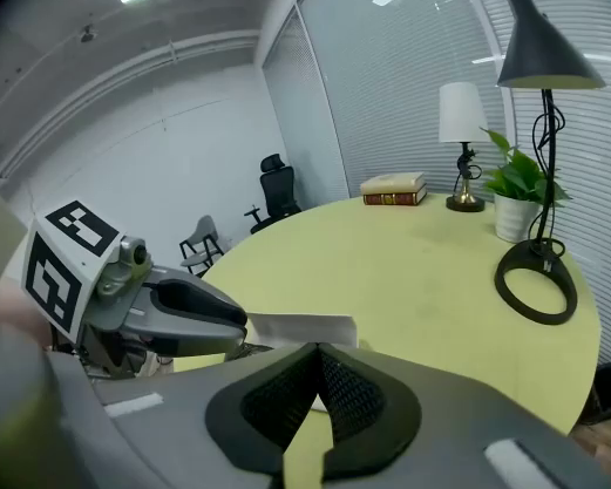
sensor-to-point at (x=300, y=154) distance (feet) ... 5.9
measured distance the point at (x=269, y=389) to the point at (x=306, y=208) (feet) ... 7.6
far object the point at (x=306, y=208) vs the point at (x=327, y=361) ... point at (x=306, y=208)
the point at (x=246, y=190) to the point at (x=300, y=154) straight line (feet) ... 2.7
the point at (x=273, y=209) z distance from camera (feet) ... 7.1
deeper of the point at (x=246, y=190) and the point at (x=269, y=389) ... point at (x=246, y=190)
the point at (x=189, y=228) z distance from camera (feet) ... 6.7
